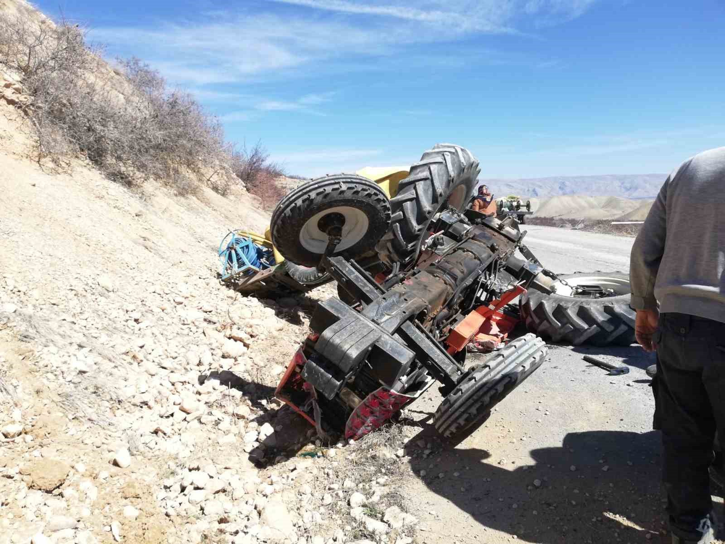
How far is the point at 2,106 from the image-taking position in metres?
6.23

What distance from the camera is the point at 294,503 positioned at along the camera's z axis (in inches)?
103

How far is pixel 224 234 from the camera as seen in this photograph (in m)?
7.71

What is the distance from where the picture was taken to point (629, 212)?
2762 centimetres

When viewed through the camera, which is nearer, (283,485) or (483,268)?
(283,485)

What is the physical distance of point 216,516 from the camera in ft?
8.39

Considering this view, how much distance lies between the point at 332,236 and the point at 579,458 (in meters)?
2.22

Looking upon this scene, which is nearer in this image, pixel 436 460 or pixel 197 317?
pixel 436 460

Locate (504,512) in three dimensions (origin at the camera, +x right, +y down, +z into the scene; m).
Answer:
(0.72, 1.22, 2.43)

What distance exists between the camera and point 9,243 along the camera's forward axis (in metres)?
3.84

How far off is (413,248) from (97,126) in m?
5.24

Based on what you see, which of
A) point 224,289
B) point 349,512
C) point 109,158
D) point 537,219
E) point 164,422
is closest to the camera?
point 349,512

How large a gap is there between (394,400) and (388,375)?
8.4 inches

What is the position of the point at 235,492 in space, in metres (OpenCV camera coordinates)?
(-0.71, 1.24, 2.71)

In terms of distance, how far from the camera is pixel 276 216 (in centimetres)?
342

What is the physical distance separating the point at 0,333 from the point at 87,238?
6.23ft

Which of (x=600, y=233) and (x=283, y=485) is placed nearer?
(x=283, y=485)

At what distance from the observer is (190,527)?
8.14 ft

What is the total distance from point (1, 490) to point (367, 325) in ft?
6.50

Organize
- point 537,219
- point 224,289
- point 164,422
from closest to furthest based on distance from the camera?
point 164,422
point 224,289
point 537,219

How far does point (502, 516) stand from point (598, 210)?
137ft

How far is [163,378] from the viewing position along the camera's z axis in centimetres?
352

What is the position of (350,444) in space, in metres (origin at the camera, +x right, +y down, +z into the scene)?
(-0.08, 1.08, 3.00)
